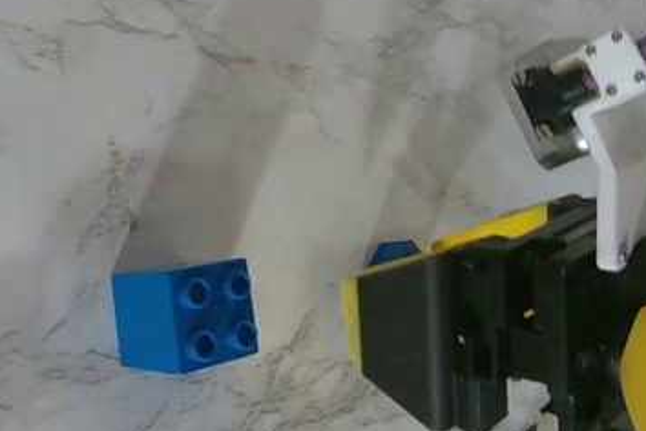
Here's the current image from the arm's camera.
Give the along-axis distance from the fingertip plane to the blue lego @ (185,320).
9.2 cm.
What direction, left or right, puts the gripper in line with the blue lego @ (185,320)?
Left.
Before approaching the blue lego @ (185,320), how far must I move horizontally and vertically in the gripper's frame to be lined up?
Left: 2.5 cm, down: 9.1 cm.
